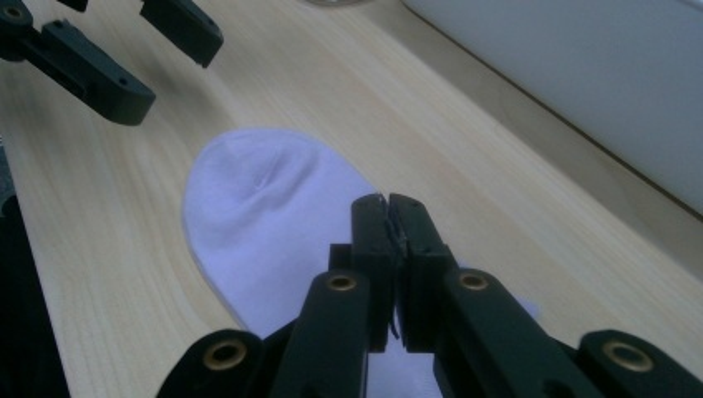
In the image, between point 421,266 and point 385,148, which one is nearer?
point 421,266

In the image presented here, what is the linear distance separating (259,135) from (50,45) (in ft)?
0.306

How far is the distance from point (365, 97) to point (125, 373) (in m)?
0.179

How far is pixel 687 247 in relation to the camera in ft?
0.549

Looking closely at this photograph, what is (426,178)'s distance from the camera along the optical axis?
0.187 metres

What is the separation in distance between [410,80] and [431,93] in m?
0.017

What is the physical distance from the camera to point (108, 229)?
168 millimetres

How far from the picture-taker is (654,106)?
0.520 ft

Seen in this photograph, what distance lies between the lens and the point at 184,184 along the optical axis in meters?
0.182

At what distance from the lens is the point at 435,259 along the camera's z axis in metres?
0.070

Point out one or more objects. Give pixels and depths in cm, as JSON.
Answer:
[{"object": "sock", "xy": [267, 206], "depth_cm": 17.4}]

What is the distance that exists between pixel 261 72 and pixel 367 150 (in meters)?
0.090

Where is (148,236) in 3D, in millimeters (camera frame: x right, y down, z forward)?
(-94, 17, 167)

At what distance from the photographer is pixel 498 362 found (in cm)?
4.8

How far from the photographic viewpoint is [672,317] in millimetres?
151

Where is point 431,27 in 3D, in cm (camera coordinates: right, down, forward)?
(5.8, -12.2, 25.5)

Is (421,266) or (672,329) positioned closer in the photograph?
(421,266)
